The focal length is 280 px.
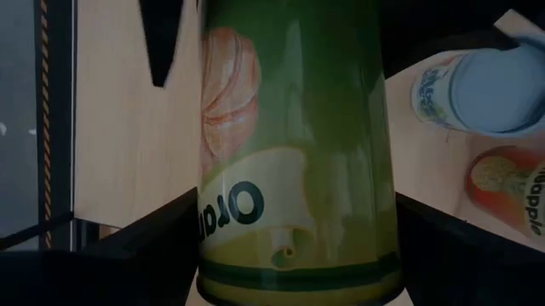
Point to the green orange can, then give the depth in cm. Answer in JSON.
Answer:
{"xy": [293, 153], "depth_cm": 6.5}

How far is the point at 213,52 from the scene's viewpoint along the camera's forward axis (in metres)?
0.078

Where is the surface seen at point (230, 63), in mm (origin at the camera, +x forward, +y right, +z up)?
(73, -12, 24)

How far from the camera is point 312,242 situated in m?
0.063

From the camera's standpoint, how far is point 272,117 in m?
0.067

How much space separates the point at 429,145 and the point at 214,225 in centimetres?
24.2

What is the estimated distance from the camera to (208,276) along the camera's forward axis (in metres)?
0.073

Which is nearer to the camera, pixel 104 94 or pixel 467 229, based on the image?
pixel 467 229

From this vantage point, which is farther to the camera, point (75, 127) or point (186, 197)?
point (75, 127)

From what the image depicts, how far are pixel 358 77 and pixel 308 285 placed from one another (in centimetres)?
5.3

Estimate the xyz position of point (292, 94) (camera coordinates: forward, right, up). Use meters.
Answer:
(0.067, 0.004, 0.015)

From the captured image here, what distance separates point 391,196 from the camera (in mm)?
76

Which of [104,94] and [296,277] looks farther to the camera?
[104,94]

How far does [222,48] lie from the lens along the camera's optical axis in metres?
0.075

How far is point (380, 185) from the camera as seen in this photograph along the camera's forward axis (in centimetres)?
7.2

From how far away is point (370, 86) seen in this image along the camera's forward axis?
2.92 inches

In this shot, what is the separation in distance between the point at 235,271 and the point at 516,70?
7.88 inches

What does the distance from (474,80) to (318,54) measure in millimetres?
152
